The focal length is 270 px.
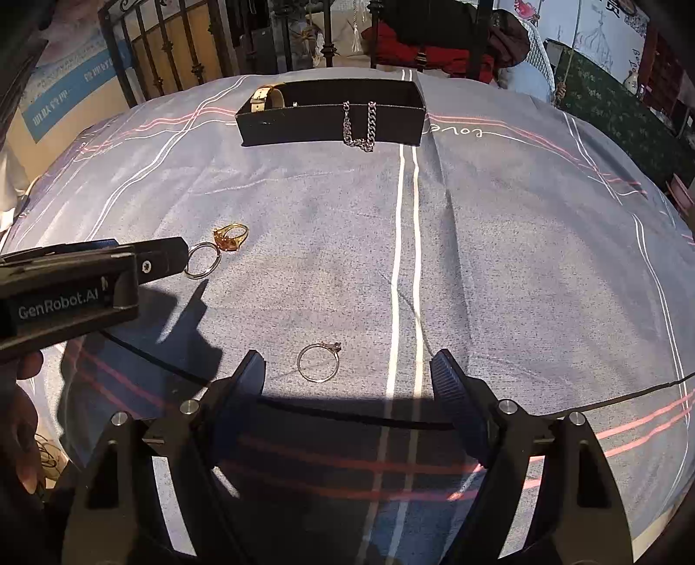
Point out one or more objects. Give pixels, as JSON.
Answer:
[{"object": "black iron railing", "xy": [169, 46]}]

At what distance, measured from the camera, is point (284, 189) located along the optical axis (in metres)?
0.206

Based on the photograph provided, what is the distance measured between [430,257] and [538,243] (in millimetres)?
87

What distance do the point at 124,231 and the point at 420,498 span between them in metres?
0.296

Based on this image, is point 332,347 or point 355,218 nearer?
point 332,347

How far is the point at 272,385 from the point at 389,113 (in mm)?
250

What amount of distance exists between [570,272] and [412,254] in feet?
0.405

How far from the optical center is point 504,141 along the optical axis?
23.5 centimetres

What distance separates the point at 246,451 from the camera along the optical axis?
0.095m

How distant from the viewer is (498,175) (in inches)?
8.24

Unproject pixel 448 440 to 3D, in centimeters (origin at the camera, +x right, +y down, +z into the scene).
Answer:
(4.6, 7.3, 9.9)

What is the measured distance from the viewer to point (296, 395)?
115 mm

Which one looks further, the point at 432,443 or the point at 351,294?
the point at 351,294

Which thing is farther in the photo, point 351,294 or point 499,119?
point 499,119

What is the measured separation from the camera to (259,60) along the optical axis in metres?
0.530

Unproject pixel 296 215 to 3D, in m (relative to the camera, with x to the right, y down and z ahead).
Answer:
(-0.036, -0.047, 0.187)

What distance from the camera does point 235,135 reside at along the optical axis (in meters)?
0.270

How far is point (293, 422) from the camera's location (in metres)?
0.106
